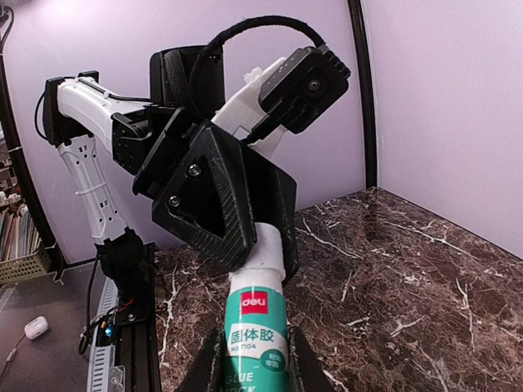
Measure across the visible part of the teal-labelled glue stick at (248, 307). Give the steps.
Physical size ≈ 2.1 cm
Endpoints: (226, 307), (285, 308)
Size in the image = sqrt((285 - 226)^2 + (308 - 307)^2) = 59 px
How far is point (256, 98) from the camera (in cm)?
17.5
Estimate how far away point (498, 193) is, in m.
0.455
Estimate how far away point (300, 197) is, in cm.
85.2
